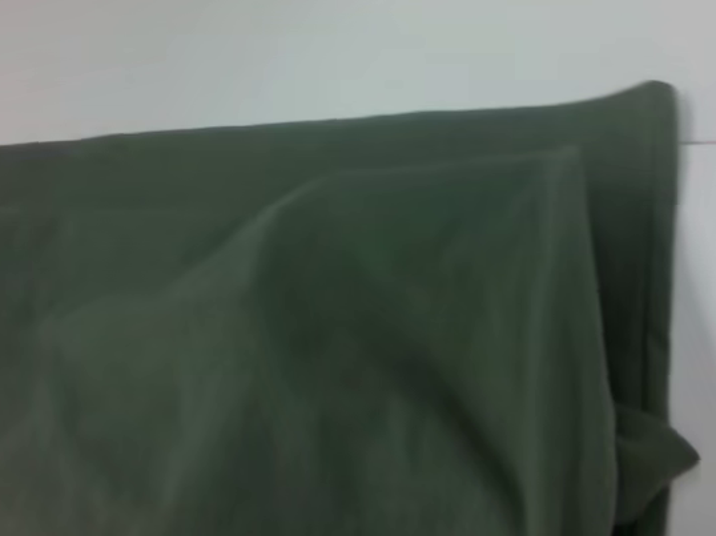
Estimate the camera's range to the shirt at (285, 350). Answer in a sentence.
From the lens, the shirt at (285, 350) is about 30.2 centimeters away.

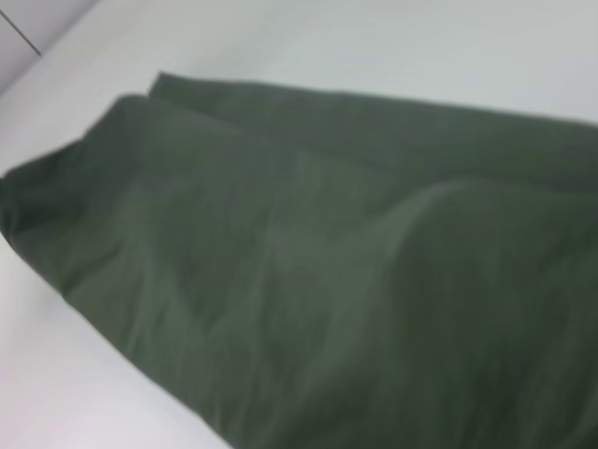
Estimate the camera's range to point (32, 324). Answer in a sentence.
From the lens, point (32, 324) is about 46.9 centimeters away.

